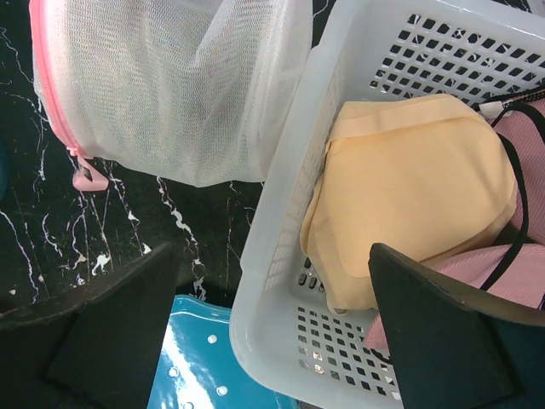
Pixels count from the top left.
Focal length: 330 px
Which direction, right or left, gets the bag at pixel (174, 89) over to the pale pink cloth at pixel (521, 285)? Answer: Right.
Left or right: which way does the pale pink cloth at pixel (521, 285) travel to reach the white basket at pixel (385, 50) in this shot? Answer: Left.
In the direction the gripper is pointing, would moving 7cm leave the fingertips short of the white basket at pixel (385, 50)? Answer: Yes.
